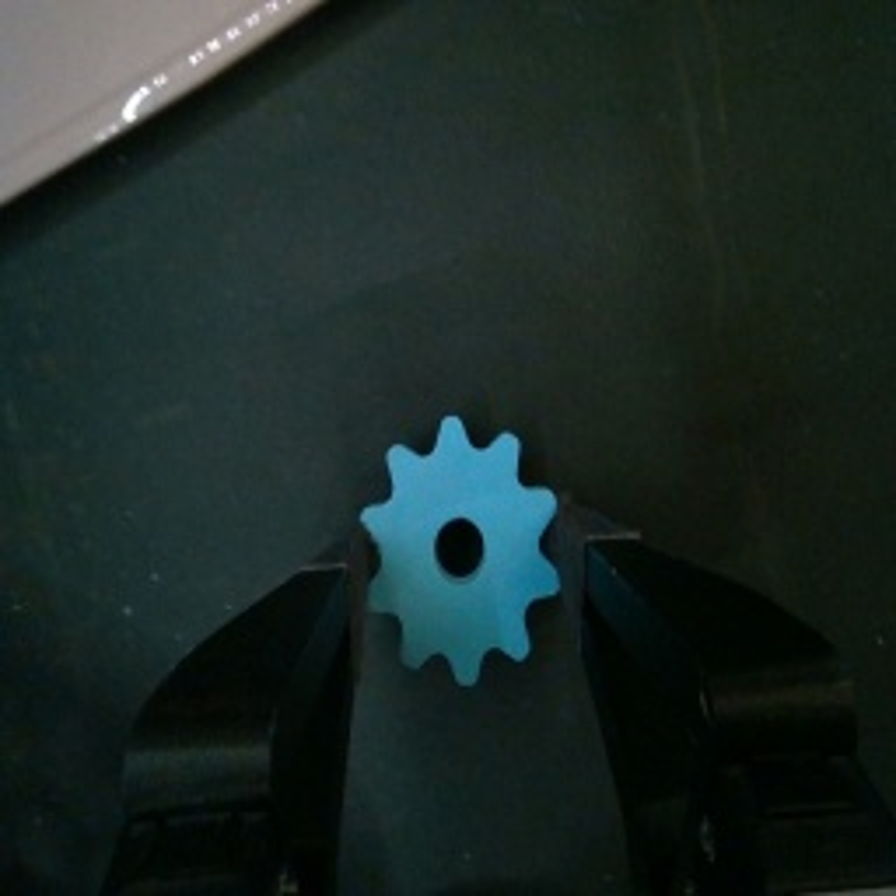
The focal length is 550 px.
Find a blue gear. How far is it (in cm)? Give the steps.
Pixel: (460, 617)
Endpoints: (384, 554), (538, 547)
Span in pixels = √((538 − 384)² + (554 − 547)²) = 154 px
Actual span ≈ 3.8 cm
Depth = focal length × actual span / span in pixels = 550 × 3.8 / 154 = 13.6 cm
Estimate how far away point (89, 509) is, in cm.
16.0
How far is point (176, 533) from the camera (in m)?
0.16
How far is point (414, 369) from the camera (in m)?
0.15
